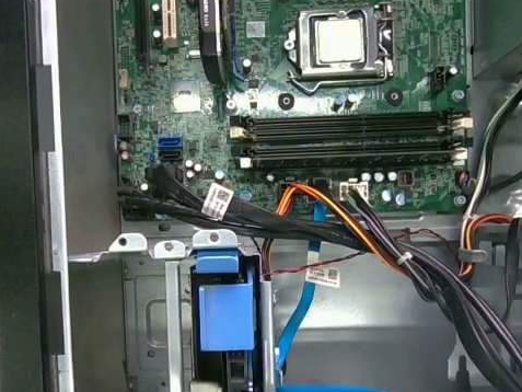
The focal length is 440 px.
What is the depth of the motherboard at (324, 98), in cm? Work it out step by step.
Real size ≈ 24.5 cm
Opposite edges: (117, 98), (466, 98)
Size in pixels = 466 - 117 = 349 px
Distance = focal length * real size / size in pixels = 440 * 24.5 / 349 = 30.9 cm
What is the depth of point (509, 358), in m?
0.244
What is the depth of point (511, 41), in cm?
26.3
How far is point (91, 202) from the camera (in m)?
0.250
